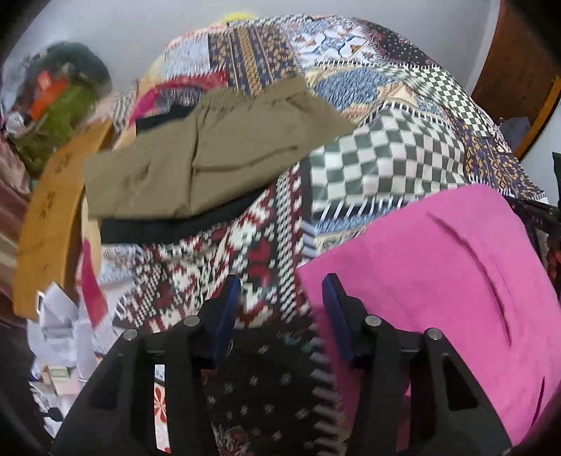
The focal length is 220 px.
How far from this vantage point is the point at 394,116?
0.16 meters

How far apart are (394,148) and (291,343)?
0.546 ft

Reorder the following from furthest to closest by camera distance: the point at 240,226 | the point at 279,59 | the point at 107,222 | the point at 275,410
the point at 279,59 → the point at 107,222 → the point at 240,226 → the point at 275,410

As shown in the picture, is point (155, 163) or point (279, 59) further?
point (279, 59)

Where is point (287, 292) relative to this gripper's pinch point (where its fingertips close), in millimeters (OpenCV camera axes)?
(4, 9, 7)

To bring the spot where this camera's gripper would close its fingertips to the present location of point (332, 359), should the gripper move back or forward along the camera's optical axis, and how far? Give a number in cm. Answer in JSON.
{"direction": "back", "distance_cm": 4.0}

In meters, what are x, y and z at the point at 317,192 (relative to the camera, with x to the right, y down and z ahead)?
(0.028, -0.026, 0.168)

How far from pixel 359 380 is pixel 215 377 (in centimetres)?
9.0

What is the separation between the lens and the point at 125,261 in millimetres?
189

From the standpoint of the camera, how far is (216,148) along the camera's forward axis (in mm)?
227

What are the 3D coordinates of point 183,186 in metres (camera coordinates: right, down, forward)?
(-0.105, -0.042, 0.211)

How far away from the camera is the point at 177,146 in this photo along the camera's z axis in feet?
0.78

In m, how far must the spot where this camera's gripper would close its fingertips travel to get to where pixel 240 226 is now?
0.05

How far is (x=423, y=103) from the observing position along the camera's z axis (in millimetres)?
194

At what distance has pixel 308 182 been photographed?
17.1 centimetres

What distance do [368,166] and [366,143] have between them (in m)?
0.02

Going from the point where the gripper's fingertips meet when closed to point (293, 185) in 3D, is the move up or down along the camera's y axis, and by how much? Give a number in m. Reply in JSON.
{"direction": "up", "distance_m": 0.067}

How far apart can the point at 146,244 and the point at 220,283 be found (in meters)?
0.12

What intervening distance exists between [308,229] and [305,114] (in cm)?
15.4

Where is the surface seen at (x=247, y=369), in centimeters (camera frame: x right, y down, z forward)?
(-2.0, 8.5, 10.6)

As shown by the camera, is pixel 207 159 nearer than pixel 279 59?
Yes

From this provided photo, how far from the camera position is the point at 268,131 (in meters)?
0.22

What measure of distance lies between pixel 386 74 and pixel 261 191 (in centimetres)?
25.6

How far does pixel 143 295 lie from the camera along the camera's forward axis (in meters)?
0.18

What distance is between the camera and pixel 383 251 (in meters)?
0.11

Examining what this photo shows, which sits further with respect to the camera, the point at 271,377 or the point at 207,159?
the point at 207,159

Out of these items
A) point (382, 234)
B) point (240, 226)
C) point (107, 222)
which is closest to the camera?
point (382, 234)
